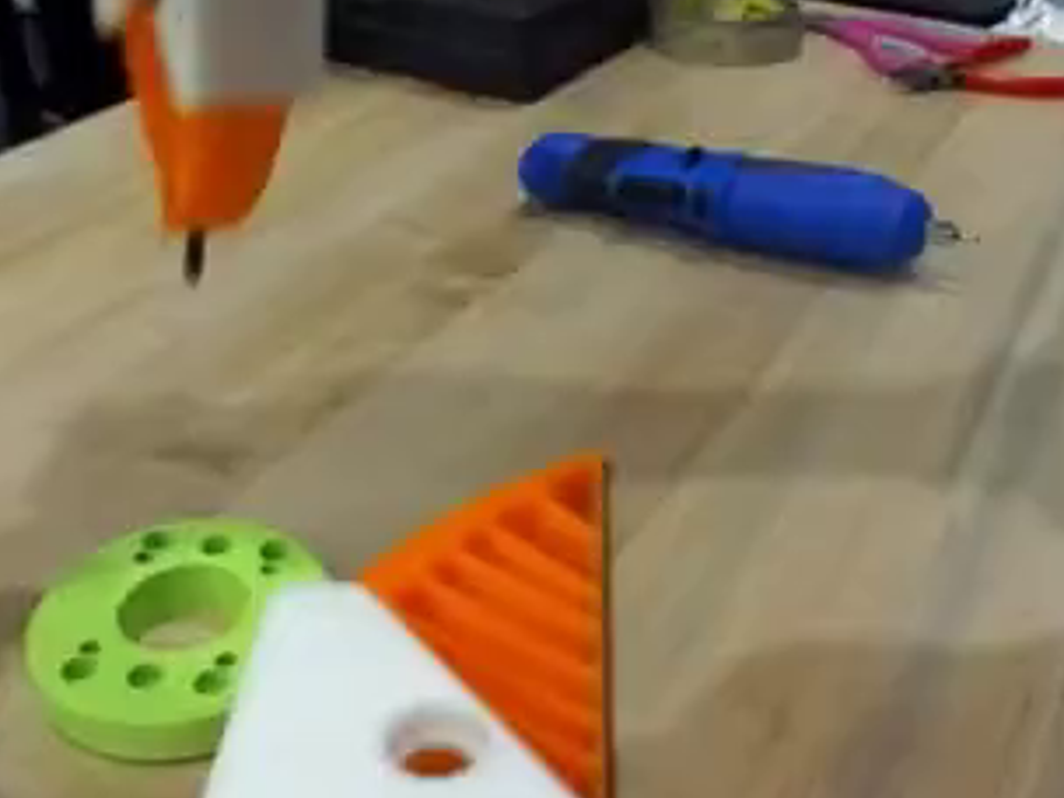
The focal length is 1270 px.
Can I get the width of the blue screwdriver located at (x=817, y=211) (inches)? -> 1.7 in
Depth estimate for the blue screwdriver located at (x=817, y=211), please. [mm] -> 594 mm
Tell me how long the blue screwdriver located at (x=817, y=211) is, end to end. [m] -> 0.226 m
